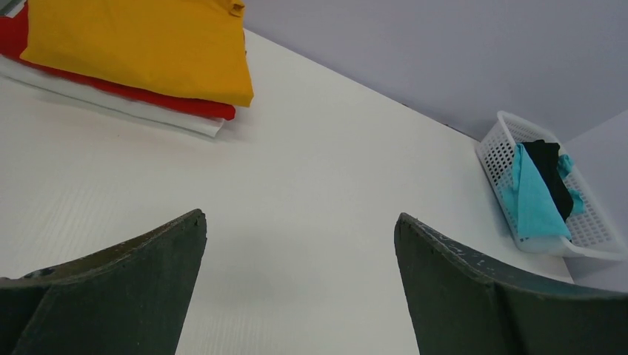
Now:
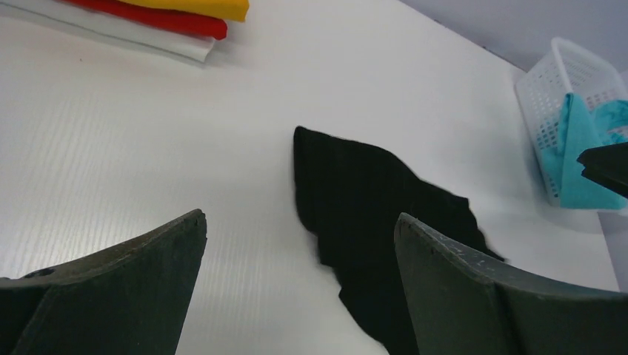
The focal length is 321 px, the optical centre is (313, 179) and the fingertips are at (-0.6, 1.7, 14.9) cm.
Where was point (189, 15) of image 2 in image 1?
[206, 102]
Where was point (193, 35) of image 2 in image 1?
[208, 117]
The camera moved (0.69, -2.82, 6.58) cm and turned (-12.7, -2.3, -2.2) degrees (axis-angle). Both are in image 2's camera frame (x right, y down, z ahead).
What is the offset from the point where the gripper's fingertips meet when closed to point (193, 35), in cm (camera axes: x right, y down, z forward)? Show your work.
Same point in image 1: (208, 117)
Lens distortion: small
With the camera's turn undone = (208, 117) rotated by (12.7, 2.3, 2.2) degrees = (219, 36)
Shift in x = 219 - 193 = 26 px
Pixels from centre = 219 - 313 = -94 px
Depth = (focal length * move right - pixels from centre * move ahead) / shift = (321 * 0.69 - (-94) * 6.58) / 26 = (221.49 - (-618.52)) / 26 = 840.01 / 26 = 32.3 cm
Right of the camera: about -12.1 cm
Down from the camera: about -14.7 cm
From the fingertips = (right, down, depth) - fingertips = (-12.1, -14.7, 32.3) - (-0.6, 1.7, 14.9) = (-11.5, -16.4, 17.4) cm
If I closed now, would that point be between the fingertips? no
